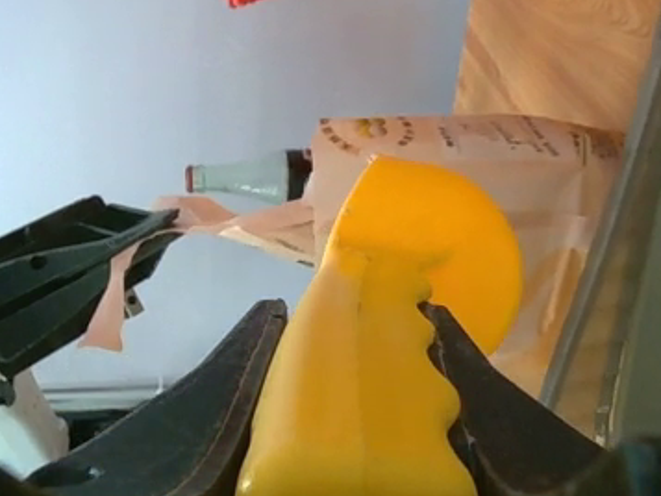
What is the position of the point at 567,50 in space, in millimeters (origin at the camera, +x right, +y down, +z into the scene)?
(174, -145, 573)

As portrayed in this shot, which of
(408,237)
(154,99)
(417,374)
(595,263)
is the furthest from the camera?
(154,99)

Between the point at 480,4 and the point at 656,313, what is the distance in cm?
48.6

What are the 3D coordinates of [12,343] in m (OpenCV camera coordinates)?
(-0.177, 0.053, 0.448)

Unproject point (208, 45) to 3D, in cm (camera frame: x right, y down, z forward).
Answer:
(-13.1, -21.8, 84.8)

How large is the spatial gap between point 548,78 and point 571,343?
32.1 centimetres

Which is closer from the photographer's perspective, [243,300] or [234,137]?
[234,137]

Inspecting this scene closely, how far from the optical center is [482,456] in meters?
0.075

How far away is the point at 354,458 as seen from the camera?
0.076 metres

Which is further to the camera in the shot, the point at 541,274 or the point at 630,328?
the point at 541,274

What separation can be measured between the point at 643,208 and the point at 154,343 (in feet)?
2.734

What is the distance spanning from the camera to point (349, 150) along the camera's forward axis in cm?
39.3

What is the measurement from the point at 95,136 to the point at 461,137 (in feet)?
1.944

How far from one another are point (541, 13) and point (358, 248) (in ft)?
1.674

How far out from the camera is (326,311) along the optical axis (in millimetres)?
122

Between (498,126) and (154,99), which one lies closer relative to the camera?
(498,126)

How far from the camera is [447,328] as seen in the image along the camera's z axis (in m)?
0.121

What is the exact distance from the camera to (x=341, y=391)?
0.297 feet

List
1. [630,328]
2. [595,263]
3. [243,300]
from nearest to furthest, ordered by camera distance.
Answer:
1. [595,263]
2. [630,328]
3. [243,300]

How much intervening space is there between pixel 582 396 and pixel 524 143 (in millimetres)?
131

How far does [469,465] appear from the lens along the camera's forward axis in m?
0.076

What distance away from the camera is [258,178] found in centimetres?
78.9

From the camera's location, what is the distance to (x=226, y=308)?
1.049 metres
